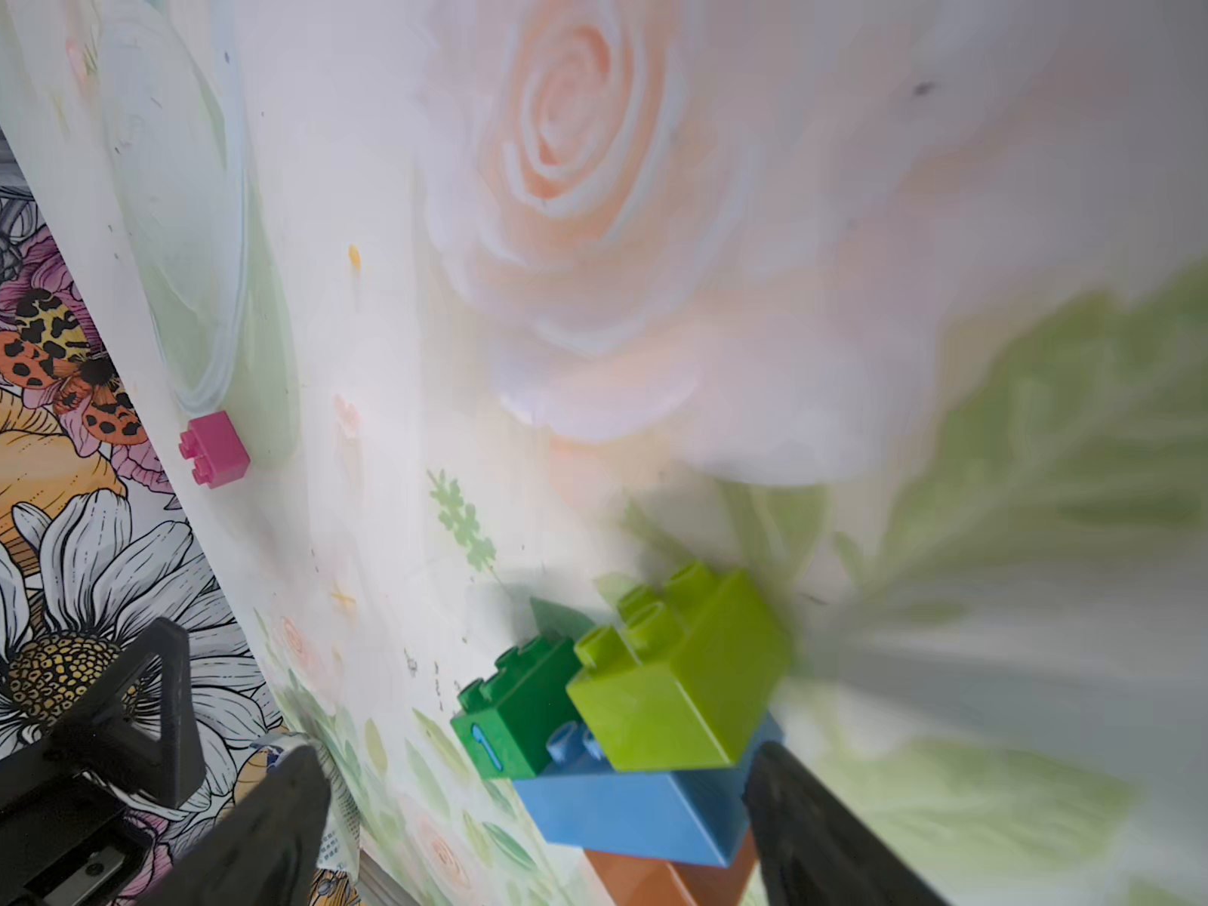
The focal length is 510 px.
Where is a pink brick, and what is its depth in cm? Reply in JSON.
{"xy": [215, 448], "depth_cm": 30.2}
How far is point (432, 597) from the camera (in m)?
0.215
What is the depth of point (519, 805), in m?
0.234
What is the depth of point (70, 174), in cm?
35.9
